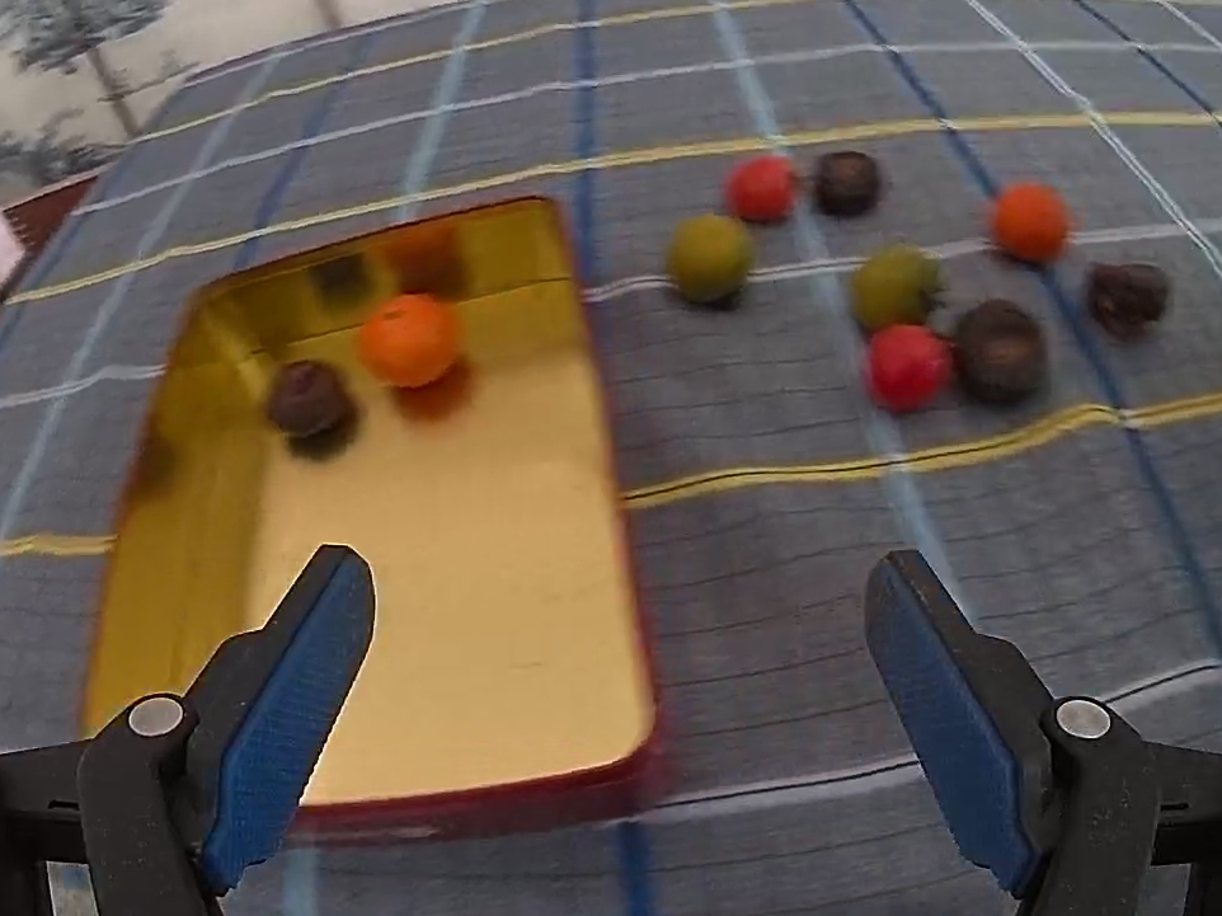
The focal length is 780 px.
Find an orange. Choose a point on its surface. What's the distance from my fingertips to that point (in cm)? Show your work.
Where the fingertips would meet: pixel (613, 550), depth ≈ 13.1 cm
Orange: pixel (410, 343), depth ≈ 30.7 cm
Ahead = object depth - fingertip depth = 30.7 - 13.1 = 17.6 cm
Right of the fingertips ≈ -8.2 cm
Down from the fingertips ≈ -3.6 cm
Straight-line distance = sqrt(ahead^2 + right^2 + down^2) = sqrt(17.6^2 + (-8.2)^2 + (-3.6)^2) = 19.7 cm
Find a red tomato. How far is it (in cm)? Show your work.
Pixel: (905, 361)
Edges: (909, 325), (909, 410)
Size in the image = 410 - 325 = 85 px
Real size ≈ 3.1 cm
Distance from the camera = focal length * real size / size in the image = 780 * 3.1 / 85 = 28.4 cm
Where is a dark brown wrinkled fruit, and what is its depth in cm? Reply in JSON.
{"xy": [311, 400], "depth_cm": 30.5}
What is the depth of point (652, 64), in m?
0.511
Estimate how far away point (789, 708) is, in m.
0.209
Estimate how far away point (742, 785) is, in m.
0.195
